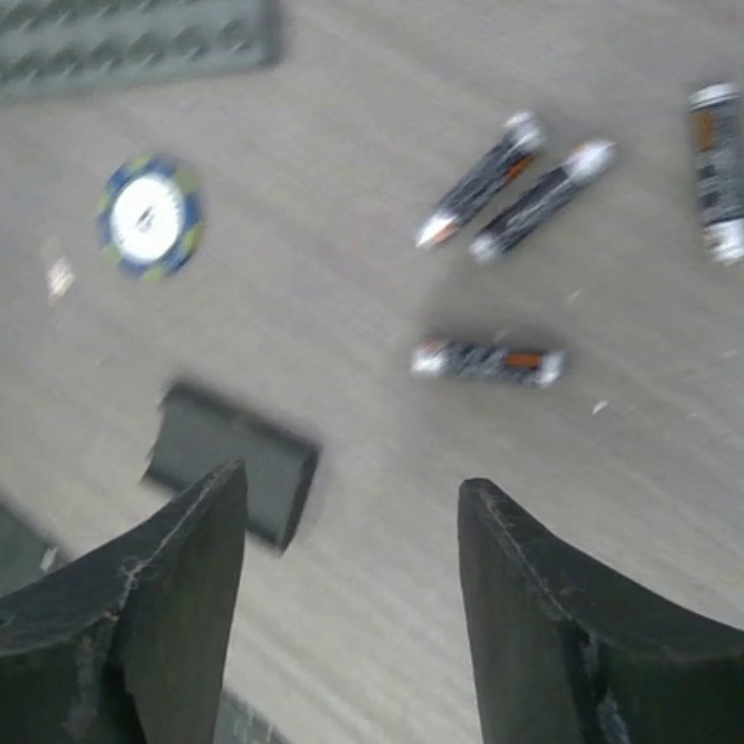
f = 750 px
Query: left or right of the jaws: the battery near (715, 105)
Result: right
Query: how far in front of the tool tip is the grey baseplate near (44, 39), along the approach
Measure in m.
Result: approximately 0.167 m
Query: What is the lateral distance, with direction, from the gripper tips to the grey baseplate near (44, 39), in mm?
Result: left by 103 mm
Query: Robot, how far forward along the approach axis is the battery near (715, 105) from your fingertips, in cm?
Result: approximately 8.9 cm
